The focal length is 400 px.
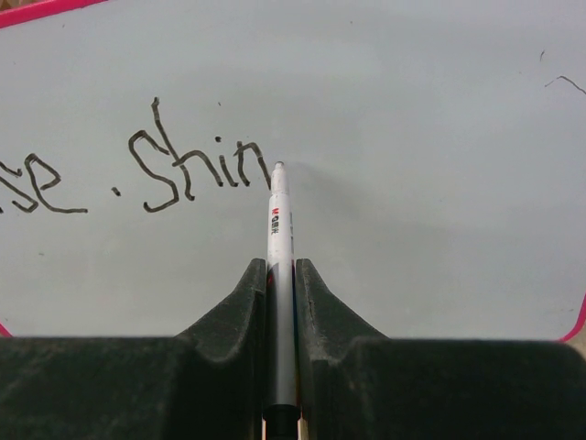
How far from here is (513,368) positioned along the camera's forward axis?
3.2 centimetres

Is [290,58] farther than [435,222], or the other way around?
[435,222]

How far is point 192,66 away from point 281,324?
134 millimetres

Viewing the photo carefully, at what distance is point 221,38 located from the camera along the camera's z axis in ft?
0.58

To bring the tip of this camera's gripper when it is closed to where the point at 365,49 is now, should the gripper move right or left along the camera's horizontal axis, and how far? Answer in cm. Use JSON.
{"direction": "right", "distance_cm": 3.7}

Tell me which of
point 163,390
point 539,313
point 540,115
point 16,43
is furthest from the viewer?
point 539,313

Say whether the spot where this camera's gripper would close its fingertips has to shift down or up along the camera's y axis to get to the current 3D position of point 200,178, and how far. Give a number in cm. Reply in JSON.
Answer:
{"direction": "up", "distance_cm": 4.0}

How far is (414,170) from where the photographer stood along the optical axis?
0.709ft

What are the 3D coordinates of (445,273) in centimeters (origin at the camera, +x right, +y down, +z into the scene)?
(9.9, 3.5, 25.9)

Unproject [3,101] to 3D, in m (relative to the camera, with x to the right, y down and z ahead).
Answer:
(-0.139, -0.057, 0.187)

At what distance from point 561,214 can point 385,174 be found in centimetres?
11.2

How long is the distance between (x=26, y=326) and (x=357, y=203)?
0.800 feet

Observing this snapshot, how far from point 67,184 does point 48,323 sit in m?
0.12

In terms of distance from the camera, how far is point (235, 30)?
6.90 inches

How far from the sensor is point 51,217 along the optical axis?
0.22 meters

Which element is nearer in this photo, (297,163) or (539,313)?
(297,163)

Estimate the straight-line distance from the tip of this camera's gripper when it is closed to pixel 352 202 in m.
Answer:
0.09

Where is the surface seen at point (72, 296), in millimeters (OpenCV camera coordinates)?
(-146, 51, 259)

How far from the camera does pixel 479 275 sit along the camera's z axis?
0.26 metres

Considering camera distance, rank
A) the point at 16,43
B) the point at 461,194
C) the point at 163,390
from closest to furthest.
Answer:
the point at 163,390, the point at 16,43, the point at 461,194

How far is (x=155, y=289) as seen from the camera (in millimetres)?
257

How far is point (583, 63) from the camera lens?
0.19 meters

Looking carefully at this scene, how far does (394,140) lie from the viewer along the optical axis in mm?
206

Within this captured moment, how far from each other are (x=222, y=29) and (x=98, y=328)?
21.8cm

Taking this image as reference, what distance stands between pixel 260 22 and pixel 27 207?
163 mm

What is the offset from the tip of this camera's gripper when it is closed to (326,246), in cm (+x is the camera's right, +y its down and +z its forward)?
(2.4, -0.2, 9.3)

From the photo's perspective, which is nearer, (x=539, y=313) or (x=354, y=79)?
(x=354, y=79)
